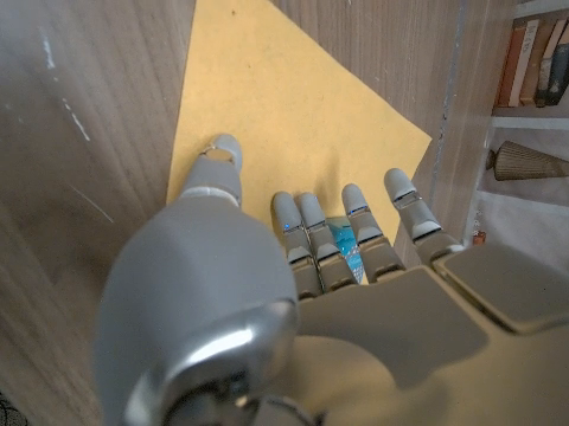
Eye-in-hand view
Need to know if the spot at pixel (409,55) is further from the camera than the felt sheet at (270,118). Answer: Yes.
